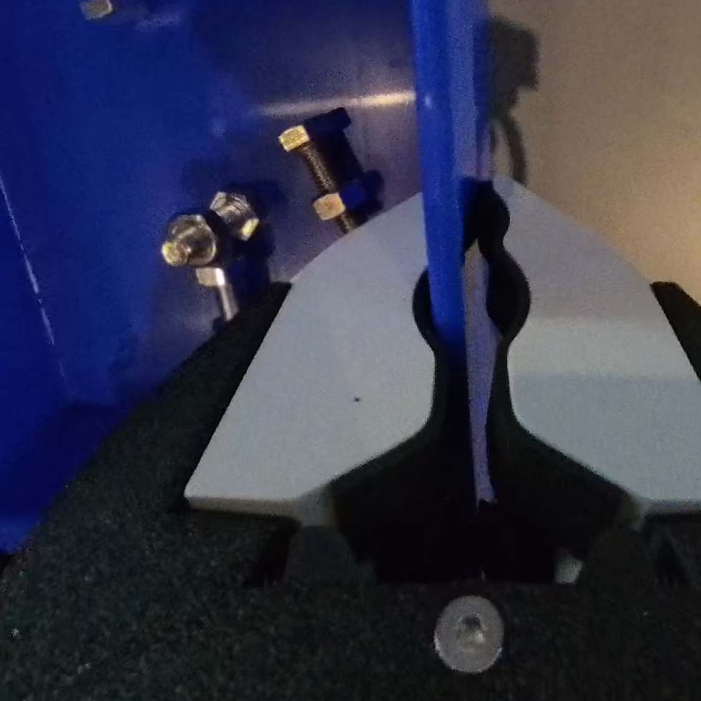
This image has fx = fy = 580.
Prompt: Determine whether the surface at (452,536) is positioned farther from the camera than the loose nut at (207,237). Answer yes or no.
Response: no

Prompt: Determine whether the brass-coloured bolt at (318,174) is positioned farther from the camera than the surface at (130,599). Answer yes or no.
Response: yes

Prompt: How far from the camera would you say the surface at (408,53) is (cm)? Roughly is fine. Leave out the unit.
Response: 15

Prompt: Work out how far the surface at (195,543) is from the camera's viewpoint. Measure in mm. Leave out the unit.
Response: 68

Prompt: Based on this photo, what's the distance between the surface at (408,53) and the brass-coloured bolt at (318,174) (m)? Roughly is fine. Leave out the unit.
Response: 0.04

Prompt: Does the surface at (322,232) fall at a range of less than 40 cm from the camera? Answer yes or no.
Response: yes

